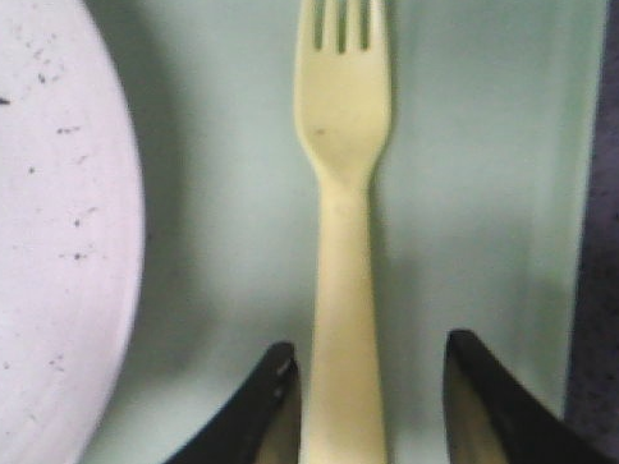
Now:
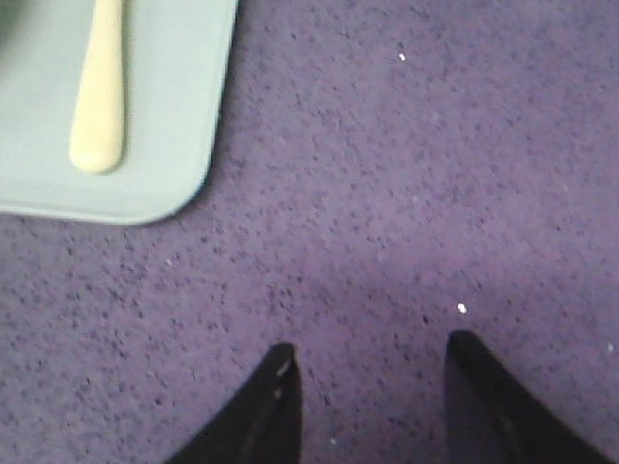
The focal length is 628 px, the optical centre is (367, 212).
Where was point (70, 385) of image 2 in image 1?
out of view
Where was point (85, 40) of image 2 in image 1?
[308, 303]
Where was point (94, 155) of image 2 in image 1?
out of view
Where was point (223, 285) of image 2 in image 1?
out of view
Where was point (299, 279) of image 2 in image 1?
out of view
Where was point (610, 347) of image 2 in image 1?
out of view
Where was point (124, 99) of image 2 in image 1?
[392, 426]
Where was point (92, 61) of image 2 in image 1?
[333, 367]
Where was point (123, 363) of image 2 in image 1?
out of view
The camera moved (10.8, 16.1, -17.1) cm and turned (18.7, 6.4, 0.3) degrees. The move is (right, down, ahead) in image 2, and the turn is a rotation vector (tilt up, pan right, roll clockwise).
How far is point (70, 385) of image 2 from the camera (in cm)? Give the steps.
Match in image 1: out of view, so can't triangulate
Estimated depth ≈ 26.0 cm
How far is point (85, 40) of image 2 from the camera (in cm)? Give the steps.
Match in image 1: (308, 303)
Lens distortion: small
Corrected for the turn = (308, 303) rotated by (-18.7, -6.4, -0.3) degrees = (226, 536)
Disparity in y = 536 - 40 = 496 px
Pixels from centre = 536 - 212 = 324 px
Depth = (focal length * move down - pixels from centre * move ahead) / disparity = (628 * 16.1 - 324 * (-17.1)) / 496 = (10110.8 - (-5540.4)) / 496 = 15651.2 / 496 = 31.6 cm
